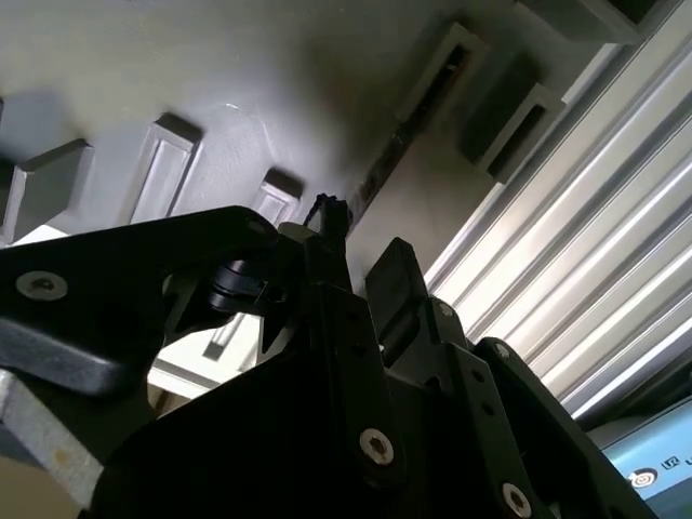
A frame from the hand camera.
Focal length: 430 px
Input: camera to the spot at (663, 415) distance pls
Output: 23.1 centimeters
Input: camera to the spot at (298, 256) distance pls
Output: 11.0 centimeters
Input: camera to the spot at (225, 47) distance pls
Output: 16.0 centimeters
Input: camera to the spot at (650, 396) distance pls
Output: 26.5 centimeters
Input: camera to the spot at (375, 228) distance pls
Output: 19.8 centimeters
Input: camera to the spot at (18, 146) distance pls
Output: 17.6 centimeters
